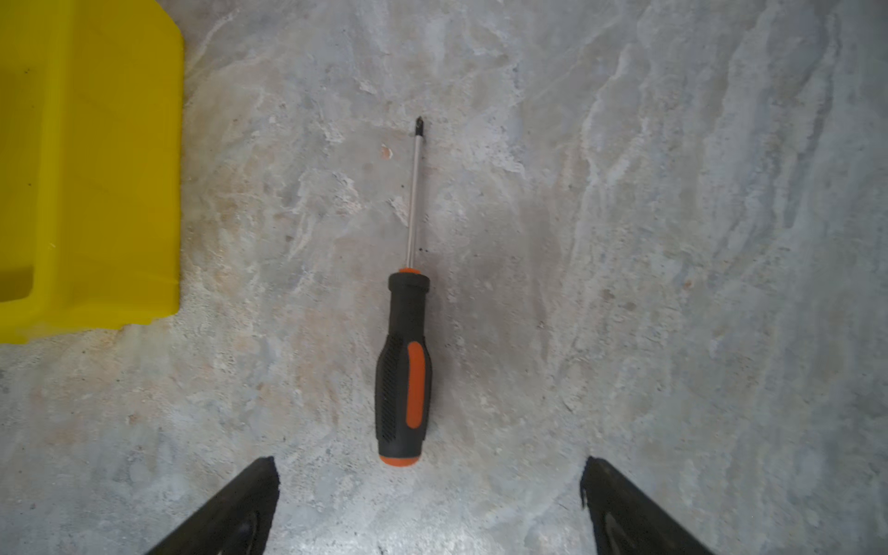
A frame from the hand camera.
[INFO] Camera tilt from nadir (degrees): 14
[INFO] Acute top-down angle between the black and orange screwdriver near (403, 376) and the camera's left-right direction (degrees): 89
